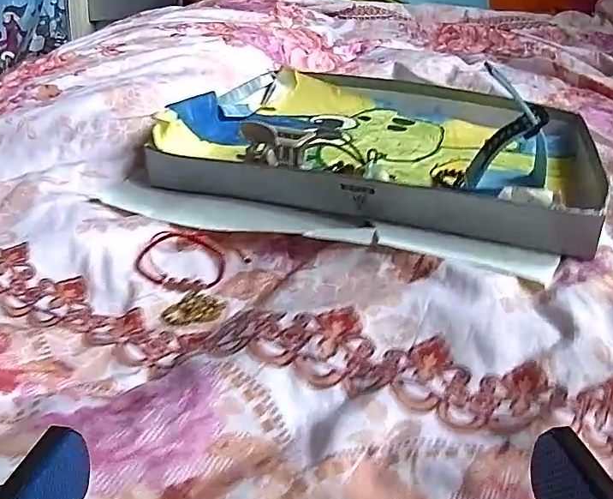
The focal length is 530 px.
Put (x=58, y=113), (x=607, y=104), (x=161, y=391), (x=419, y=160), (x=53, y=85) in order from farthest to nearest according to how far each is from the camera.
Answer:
(x=607, y=104), (x=53, y=85), (x=58, y=113), (x=419, y=160), (x=161, y=391)

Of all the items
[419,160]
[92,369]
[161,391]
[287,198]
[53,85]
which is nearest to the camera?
[161,391]

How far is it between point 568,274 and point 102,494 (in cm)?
28.3

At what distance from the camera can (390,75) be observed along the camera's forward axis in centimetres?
77.3

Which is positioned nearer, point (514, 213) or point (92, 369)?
point (92, 369)

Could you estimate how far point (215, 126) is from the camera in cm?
50.1

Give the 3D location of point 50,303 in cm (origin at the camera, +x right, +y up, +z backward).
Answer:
(-16.2, -3.3, -30.5)

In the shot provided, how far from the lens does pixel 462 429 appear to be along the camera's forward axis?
209 mm

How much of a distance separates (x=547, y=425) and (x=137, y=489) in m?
0.176

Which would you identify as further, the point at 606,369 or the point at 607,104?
the point at 607,104

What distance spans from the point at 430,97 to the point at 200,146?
25.0cm

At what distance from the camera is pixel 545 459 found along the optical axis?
0.320ft

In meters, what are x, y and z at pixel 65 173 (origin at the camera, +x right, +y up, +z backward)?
(-0.208, 0.068, -0.420)

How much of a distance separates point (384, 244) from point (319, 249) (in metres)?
0.051

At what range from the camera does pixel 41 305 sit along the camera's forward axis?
0.302 metres

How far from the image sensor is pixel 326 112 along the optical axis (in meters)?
0.560

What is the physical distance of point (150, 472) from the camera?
7.57 inches

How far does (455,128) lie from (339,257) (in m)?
0.254

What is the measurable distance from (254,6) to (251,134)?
900 mm

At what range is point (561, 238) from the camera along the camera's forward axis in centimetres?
30.9

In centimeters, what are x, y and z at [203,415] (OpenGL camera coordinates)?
(-4.5, -7.1, -21.5)

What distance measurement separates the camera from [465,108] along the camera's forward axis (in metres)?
0.529

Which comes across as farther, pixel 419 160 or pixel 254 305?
pixel 419 160
